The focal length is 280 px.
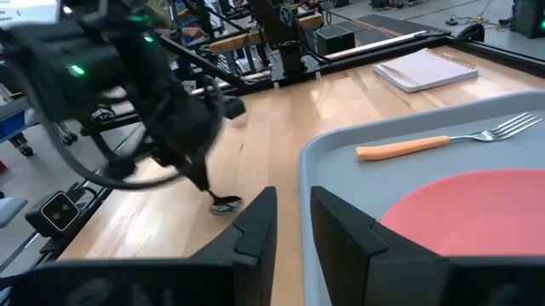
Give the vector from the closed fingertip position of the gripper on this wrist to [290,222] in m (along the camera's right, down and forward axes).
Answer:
(0.010, 0.057, 0.190)

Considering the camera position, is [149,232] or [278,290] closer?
[278,290]

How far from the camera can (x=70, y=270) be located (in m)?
0.032

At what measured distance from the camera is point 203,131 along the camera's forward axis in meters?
0.273

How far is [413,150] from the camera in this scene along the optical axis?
33.4 cm

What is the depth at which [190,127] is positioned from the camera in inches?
10.46

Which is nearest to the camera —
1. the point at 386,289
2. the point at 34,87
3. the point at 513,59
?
the point at 386,289

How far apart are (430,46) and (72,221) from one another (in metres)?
0.812

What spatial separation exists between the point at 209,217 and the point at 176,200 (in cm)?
8.0

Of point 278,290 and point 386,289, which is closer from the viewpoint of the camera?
point 386,289

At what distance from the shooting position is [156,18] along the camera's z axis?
0.903 ft

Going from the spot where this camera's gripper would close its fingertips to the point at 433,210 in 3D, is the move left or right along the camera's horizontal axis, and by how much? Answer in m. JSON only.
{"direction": "right", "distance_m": 0.129}

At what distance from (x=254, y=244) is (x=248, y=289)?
24 mm

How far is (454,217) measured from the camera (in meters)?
0.229

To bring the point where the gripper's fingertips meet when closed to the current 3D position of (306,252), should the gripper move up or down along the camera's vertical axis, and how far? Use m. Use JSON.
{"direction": "down", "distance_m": 0.063}

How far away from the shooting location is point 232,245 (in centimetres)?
6.1

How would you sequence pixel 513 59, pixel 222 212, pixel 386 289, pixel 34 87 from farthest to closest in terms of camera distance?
pixel 513 59 → pixel 222 212 → pixel 34 87 → pixel 386 289

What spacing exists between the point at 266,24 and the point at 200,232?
495 mm

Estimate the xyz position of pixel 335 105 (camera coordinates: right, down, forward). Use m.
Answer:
(0.123, -0.089, 0.528)

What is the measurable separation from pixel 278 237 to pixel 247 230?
0.749 feet

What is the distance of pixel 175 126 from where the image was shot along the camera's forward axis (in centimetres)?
26.4

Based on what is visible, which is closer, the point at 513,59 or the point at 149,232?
the point at 149,232

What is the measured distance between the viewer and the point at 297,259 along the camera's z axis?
0.840 ft

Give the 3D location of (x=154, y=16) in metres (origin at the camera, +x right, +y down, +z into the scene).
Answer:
(-0.117, -0.136, 0.274)

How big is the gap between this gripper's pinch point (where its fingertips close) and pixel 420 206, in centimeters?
17.9

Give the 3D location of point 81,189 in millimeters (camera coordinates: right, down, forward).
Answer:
(-306, 61, 441)

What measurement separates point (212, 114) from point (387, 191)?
0.197 meters
